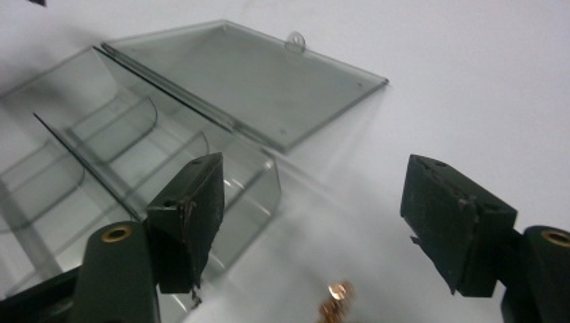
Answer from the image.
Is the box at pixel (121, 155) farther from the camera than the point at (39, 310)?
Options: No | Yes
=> Yes
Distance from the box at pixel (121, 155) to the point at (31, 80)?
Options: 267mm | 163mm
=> 163mm
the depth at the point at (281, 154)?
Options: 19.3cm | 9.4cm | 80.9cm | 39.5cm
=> 19.3cm
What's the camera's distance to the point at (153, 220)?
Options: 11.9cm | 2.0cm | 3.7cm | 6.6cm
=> 6.6cm
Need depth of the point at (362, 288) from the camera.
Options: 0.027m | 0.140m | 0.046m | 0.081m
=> 0.140m
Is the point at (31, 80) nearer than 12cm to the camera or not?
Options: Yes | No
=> No
